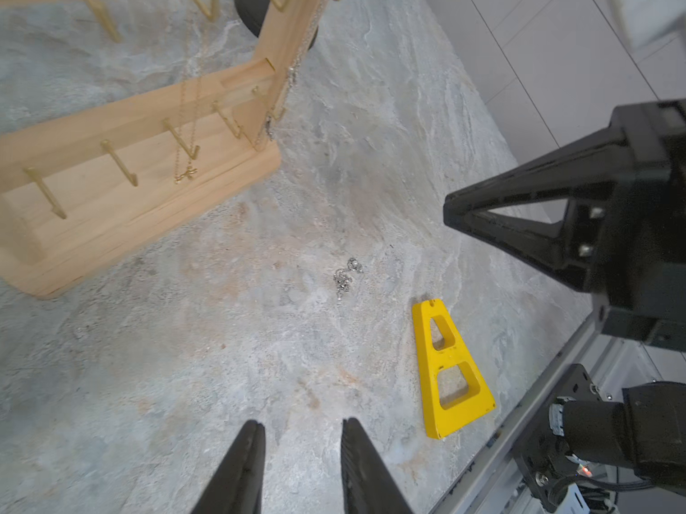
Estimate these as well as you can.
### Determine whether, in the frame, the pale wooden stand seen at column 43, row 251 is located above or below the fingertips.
above

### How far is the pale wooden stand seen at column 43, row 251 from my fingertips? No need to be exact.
0.22 meters

